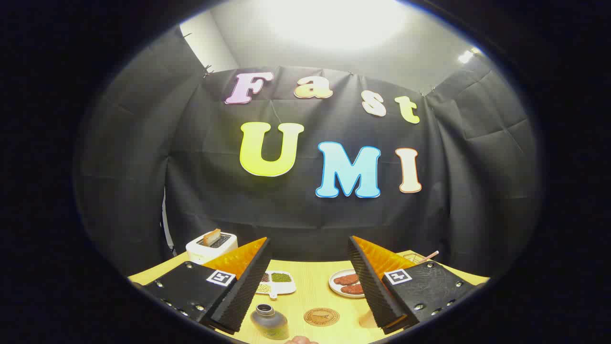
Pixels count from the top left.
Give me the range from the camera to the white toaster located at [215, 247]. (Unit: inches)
14
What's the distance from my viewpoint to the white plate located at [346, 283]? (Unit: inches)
16
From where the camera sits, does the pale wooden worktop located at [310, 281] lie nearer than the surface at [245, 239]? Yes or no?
Yes.
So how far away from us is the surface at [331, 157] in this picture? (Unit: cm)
73
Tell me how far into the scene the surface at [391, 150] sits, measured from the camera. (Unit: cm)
78
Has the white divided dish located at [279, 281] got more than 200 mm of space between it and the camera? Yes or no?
Yes.
